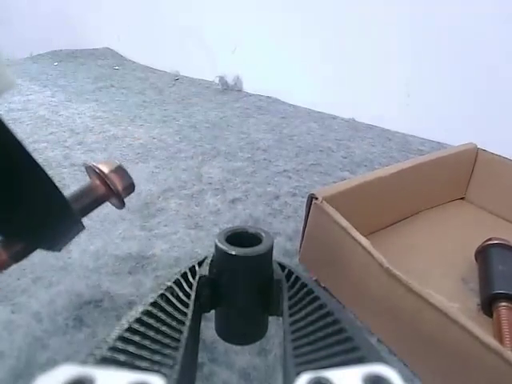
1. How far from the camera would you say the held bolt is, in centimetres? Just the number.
12.4
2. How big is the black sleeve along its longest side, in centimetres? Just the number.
3.8
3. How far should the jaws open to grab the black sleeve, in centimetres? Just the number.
1.9
